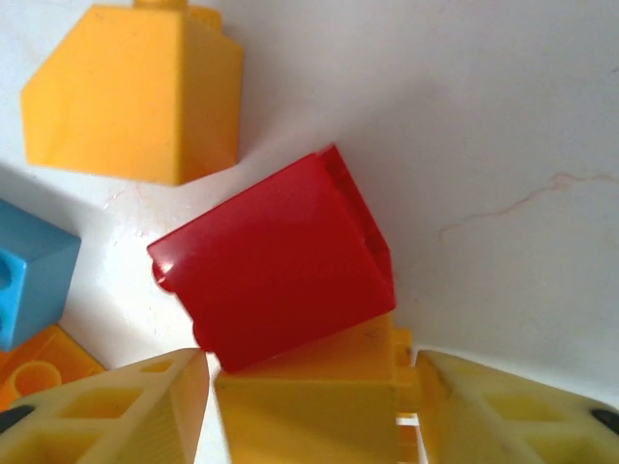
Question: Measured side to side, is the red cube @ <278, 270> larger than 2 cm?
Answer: Yep.

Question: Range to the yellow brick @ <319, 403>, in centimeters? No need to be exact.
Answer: Approx. 8 cm.

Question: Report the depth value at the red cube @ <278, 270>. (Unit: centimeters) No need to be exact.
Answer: Approx. 7 cm.

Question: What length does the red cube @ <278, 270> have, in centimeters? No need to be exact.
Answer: Approx. 5 cm.

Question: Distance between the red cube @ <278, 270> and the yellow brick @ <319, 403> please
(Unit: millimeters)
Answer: Approx. 29 mm.

